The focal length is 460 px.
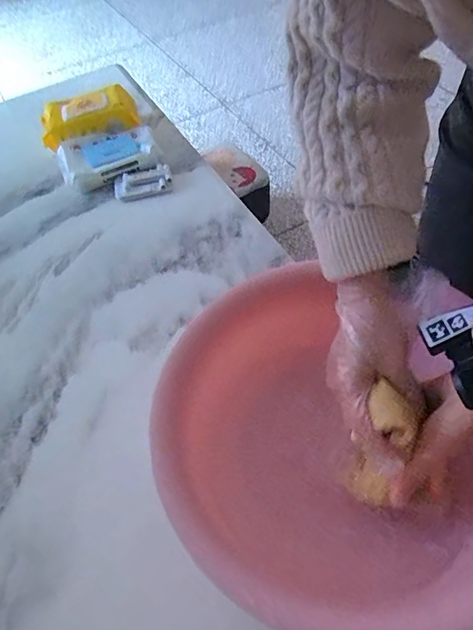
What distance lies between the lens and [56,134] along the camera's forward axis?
0.908 m

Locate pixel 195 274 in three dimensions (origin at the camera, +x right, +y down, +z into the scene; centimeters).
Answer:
(-6.5, -6.4, 73.9)

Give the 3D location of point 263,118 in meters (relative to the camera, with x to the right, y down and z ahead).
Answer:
(0.112, -0.826, 1.947)

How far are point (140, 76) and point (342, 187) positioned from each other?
216.7 cm

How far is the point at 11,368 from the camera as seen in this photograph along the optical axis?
2.139 feet

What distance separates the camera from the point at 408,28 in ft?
1.145

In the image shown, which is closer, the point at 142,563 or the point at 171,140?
the point at 142,563

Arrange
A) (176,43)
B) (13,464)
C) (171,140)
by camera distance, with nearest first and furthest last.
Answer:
(13,464) → (171,140) → (176,43)

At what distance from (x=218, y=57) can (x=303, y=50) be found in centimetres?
222.4

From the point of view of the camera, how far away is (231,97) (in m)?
2.070

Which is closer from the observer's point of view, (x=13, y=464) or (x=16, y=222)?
(x=13, y=464)

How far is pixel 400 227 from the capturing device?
39.5cm

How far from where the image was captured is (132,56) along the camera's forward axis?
7.664 ft

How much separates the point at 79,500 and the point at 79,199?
55.3 centimetres

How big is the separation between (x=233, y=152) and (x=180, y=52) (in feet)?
4.284

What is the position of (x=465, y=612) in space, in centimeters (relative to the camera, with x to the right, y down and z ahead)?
(16.8, 21.8, 34.0)

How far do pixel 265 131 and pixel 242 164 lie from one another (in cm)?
58.6

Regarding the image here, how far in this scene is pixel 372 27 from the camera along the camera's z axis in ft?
1.060

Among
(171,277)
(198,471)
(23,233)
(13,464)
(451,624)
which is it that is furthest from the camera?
(23,233)

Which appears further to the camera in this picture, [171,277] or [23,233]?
[23,233]

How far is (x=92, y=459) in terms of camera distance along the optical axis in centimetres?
56.4

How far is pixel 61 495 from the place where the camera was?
54.3 cm
